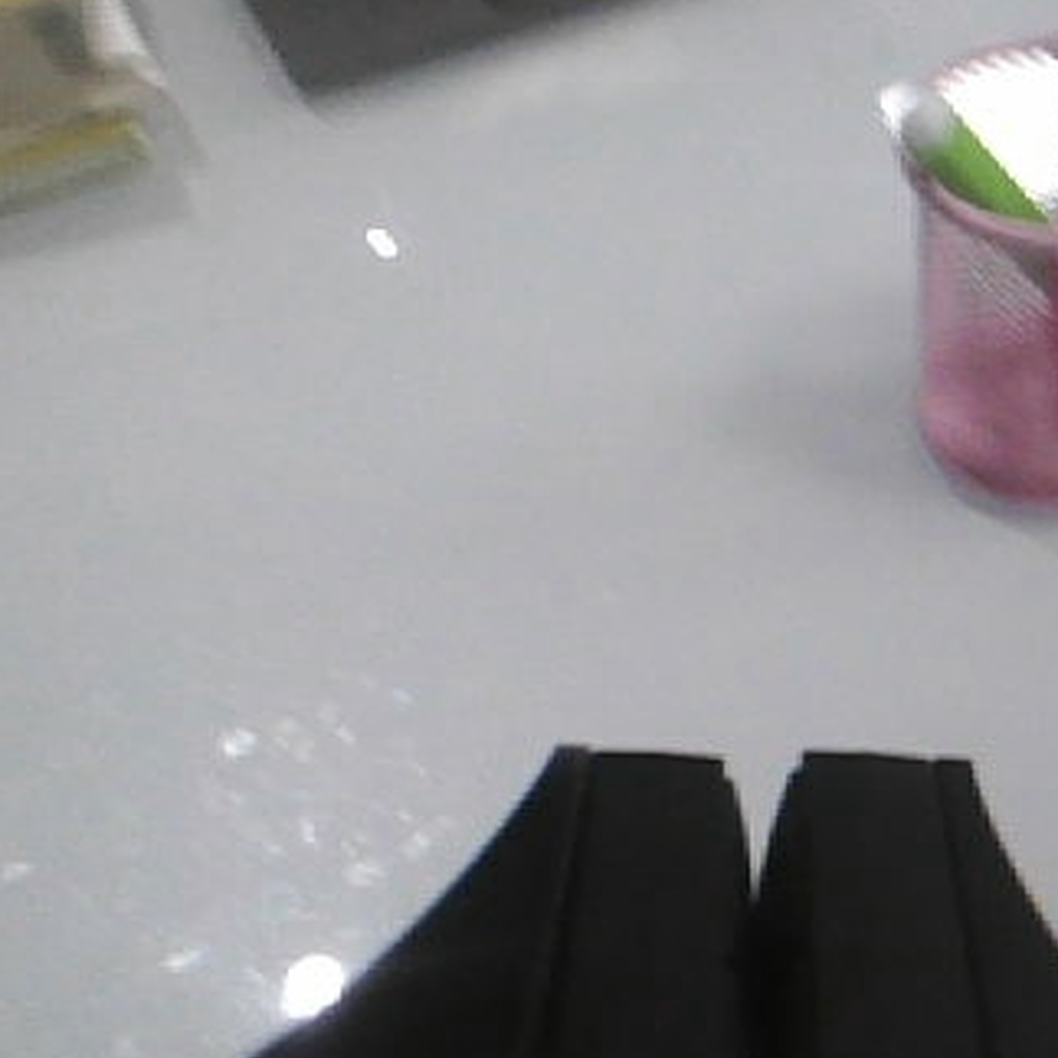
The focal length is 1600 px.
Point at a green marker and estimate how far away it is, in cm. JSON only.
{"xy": [938, 139], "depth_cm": 39.8}
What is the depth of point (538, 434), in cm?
50.2
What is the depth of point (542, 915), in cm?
9.3
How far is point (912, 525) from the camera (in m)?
0.466
